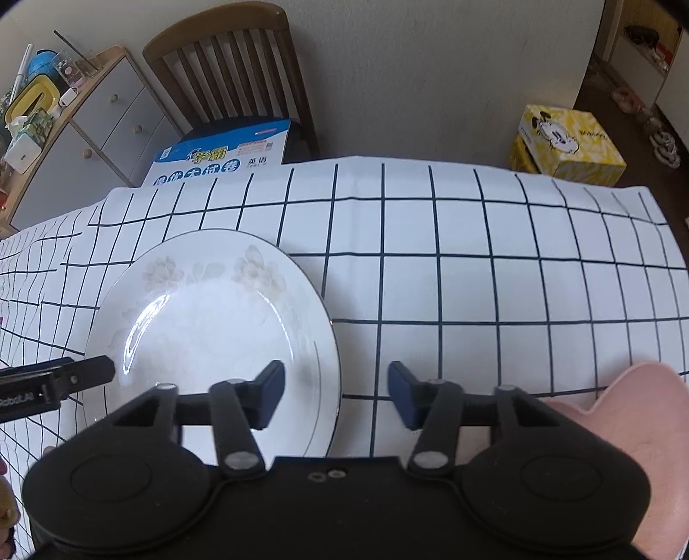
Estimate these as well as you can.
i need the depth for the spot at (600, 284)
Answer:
Roughly 0.180m
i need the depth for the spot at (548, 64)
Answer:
Roughly 0.558m
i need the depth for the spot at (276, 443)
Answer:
Roughly 0.183m
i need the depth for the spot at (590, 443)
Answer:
Roughly 0.050m
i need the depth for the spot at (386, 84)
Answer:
Roughly 0.744m
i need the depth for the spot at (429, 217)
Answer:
Roughly 0.222m
